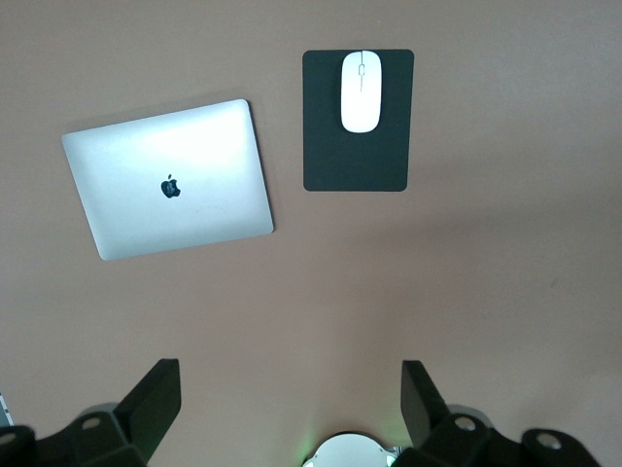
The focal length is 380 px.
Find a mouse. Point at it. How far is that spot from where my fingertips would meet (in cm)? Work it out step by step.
Where the fingertips would meet: pixel (290, 380), depth ≈ 16.4 cm
Mouse: pixel (362, 68), depth ≈ 54.1 cm
Ahead = object depth - fingertip depth = 54.1 - 16.4 = 37.7 cm
Right of the fingertips ≈ 7.9 cm
Down from the fingertips ≈ -30.6 cm
Straight-line distance = sqrt(ahead^2 + right^2 + down^2) = sqrt(37.7^2 + 7.9^2 + (-30.6)^2) = 49.2 cm
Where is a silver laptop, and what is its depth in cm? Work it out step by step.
Pixel: (171, 180)
Opposite edges: (82, 200), (259, 165)
Apparent size = sqrt((259 - 82)^2 + (200 - 165)^2) = 180 px
Actual size ≈ 30.4 cm
Depth = focal length * actual size / apparent size = 380 * 30.4 / 180 = 64.2 cm
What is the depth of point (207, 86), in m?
0.574
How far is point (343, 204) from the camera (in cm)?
61.2
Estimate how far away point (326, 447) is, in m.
0.707
